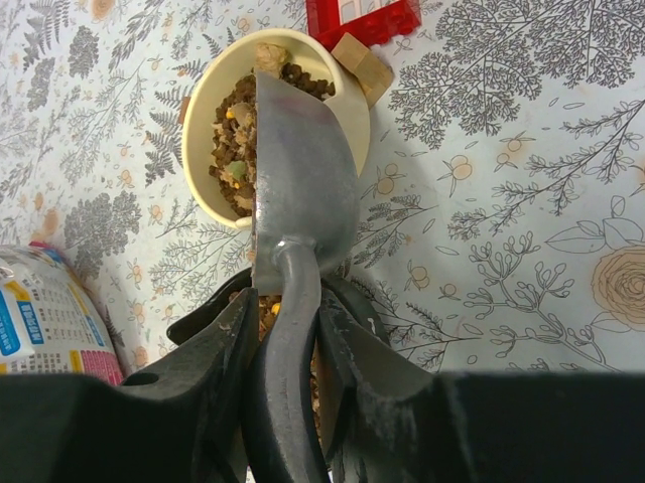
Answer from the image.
Looking through the camera, the spot at pixel 617,37 is about 23.2 cm away.
Seen from the camera, the spot at pixel 634,34 lies at a depth of 22.9 cm.
Seen from the camera, the spot at pixel 138,349 lies at a depth of 39.4 cm.
Of the spot at pixel 16,308 and the spot at pixel 613,332, the one in front from the camera's view is the spot at pixel 613,332.
The range from the camera to the spot at pixel 346,41 is 25.4 cm.
The estimated distance from the spot at pixel 138,349 to the spot at pixel 634,34 is 42.0 cm.
The estimated depth of the spot at pixel 419,300 from the camera is 27.2 cm.
